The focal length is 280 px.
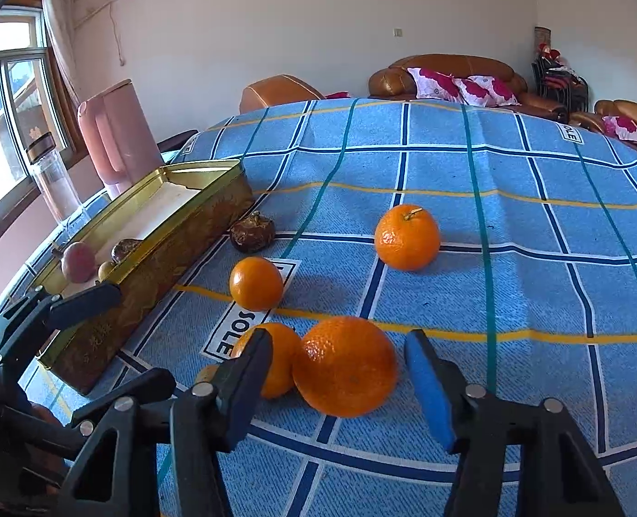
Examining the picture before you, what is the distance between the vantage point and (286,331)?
0.458ft

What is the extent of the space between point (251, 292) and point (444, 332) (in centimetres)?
11.8

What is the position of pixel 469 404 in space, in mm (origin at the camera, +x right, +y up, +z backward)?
(43, -42, -65)

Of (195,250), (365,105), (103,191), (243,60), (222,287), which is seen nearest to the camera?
(222,287)

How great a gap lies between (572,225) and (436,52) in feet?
10.16

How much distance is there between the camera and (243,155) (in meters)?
0.39

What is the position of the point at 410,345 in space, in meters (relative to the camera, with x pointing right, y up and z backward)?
(0.037, -0.035, -0.106)

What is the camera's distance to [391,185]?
277 mm

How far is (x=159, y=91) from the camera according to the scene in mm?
1827

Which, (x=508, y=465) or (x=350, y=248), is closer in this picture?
(x=508, y=465)

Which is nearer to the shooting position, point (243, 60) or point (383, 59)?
point (243, 60)

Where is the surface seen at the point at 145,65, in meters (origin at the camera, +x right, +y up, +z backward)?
(-1.500, 1.622, -1.625)

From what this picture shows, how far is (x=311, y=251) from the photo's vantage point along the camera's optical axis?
224mm

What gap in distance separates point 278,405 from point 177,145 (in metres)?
2.07

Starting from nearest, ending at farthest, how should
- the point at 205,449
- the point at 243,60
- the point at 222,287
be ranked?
the point at 205,449 < the point at 222,287 < the point at 243,60

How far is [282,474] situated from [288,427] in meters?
0.03

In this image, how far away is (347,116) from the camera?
0.35 metres

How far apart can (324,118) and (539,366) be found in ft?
1.25

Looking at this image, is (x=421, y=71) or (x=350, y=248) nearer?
(x=350, y=248)

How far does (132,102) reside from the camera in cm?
37.4

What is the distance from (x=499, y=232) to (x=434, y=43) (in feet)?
10.26

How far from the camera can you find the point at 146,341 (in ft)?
0.60

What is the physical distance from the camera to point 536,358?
0.11 meters
